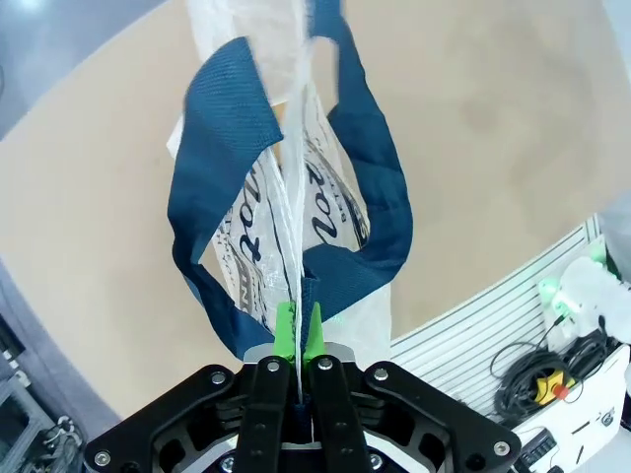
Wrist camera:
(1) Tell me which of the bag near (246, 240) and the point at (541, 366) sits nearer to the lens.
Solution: bag near (246, 240)
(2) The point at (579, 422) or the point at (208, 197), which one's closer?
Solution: point at (208, 197)
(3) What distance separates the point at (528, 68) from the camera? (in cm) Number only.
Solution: 43.6
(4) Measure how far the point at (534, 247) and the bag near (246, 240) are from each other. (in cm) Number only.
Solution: 52.4
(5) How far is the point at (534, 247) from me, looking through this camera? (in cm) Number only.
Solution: 51.7
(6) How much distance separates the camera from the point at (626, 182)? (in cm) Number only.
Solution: 50.2
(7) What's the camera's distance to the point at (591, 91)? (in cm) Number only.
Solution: 44.9
